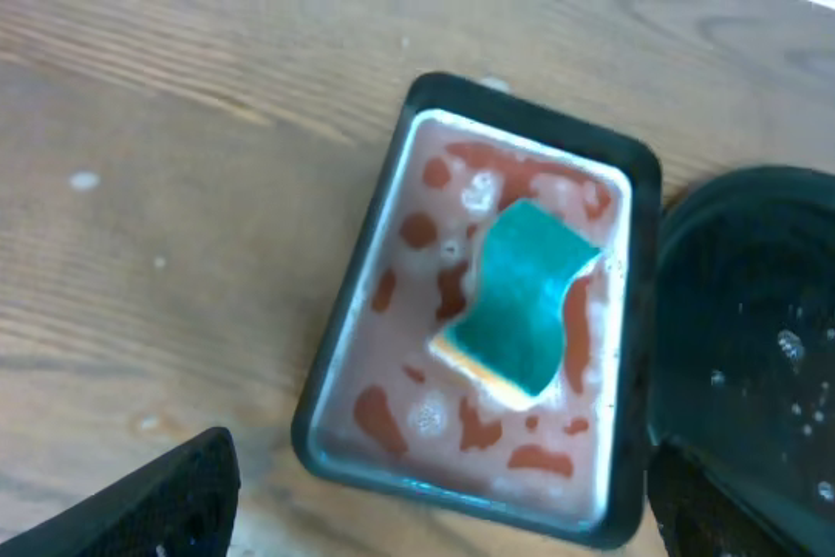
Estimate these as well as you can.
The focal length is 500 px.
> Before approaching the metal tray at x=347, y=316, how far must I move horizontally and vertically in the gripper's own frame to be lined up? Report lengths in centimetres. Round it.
Move the gripper 6 cm left and 8 cm down.
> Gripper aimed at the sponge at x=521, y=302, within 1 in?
no
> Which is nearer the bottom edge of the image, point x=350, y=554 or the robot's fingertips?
Point x=350, y=554 is nearer the bottom of the image than the robot's fingertips.
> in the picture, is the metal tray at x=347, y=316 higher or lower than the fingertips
In the picture, the metal tray at x=347, y=316 appears higher than the fingertips.
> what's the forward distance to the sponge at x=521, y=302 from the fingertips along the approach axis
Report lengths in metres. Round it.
That'd be 0.19 m.
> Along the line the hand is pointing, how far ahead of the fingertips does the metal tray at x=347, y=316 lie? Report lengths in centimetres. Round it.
Close to 18 cm.
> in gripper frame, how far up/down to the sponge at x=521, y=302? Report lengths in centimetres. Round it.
The up/down offset of the sponge at x=521, y=302 from the tool axis, in the end effector's frame, is 7 cm down.
